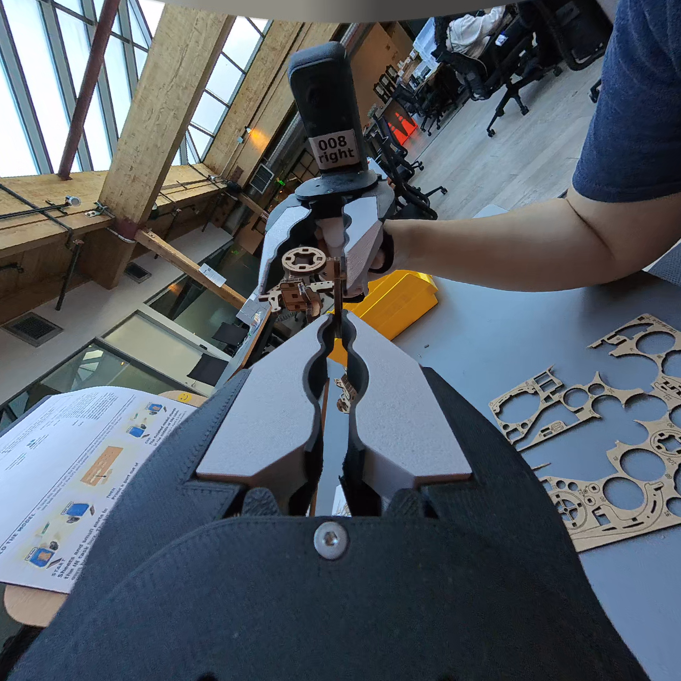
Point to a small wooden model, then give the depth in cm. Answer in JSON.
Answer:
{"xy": [300, 285], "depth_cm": 13.3}

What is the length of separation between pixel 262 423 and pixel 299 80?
0.791 ft

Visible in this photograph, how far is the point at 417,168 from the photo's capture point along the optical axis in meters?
4.516

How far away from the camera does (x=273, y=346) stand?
12.313 feet

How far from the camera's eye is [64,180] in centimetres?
405.1

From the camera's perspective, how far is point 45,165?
3967mm

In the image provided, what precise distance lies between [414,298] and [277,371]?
0.537 m

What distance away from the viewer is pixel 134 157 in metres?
3.833

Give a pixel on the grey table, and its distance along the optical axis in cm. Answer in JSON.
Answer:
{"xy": [516, 350], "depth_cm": 38.6}

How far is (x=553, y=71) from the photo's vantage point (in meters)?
2.725

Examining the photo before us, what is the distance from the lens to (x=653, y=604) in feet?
0.626

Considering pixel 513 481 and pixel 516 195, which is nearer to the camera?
pixel 513 481

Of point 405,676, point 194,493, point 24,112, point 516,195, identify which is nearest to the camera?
point 405,676

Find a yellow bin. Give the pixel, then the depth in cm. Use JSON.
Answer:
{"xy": [390, 302], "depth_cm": 59.6}

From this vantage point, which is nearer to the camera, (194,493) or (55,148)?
(194,493)

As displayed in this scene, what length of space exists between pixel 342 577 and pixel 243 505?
25 millimetres

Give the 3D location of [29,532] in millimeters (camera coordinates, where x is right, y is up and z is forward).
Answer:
(-380, -235, 352)

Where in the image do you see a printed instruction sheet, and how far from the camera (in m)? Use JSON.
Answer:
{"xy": [72, 461], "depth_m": 0.422}

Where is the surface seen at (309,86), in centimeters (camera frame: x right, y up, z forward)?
(-2.2, 18.2, 20.6)

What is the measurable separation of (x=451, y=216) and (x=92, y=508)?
9.759 feet

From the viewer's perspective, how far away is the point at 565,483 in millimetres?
265
